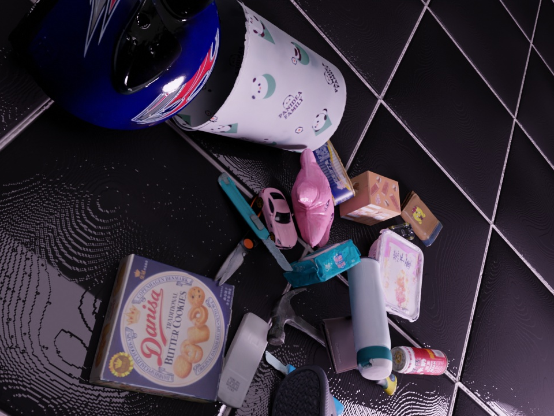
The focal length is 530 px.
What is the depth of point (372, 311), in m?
0.94
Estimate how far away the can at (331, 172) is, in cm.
108.2
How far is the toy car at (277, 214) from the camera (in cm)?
95.7
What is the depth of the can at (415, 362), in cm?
111.1
